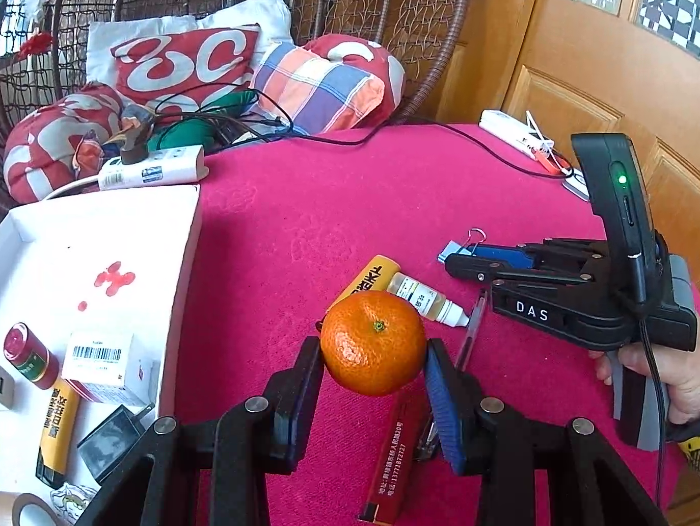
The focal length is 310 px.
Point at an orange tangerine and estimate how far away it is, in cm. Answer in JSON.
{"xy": [374, 344], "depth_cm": 10.5}
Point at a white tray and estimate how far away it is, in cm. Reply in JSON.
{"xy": [183, 265], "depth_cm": 17.3}
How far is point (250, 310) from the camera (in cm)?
20.0
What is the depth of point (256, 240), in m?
0.25
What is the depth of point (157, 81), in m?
0.47
